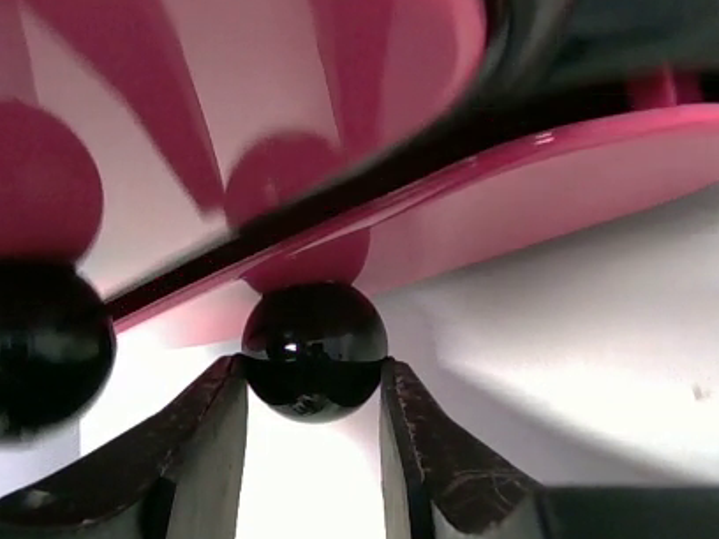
excess range of the point at x=173, y=330 relative to the point at x=462, y=99 ... 0.089 metres
the point at x=450, y=43 distance from viewpoint ... 0.059 metres
which nearer the point at x=298, y=462 vs the point at x=80, y=242 ... the point at x=80, y=242
true distance the point at x=80, y=242 to the point at x=173, y=330 ... 0.065 metres
the point at x=644, y=113 distance to camera ... 0.082 metres
